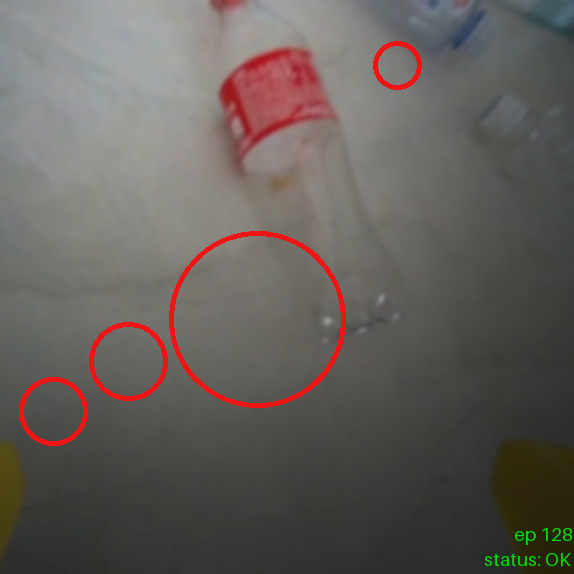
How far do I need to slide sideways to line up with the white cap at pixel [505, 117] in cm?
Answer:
Right 19.1 centimeters
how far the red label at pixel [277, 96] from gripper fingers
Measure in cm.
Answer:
About 22.5 centimeters
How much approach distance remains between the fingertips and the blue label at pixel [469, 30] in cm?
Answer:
About 34.0 centimeters
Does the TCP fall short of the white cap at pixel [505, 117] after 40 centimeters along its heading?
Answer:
No
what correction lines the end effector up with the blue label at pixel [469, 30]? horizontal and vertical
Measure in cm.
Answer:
Right 16.7 centimeters, up 9.4 centimeters
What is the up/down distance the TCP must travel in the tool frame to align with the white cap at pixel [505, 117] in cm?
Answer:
Up 3.4 centimeters
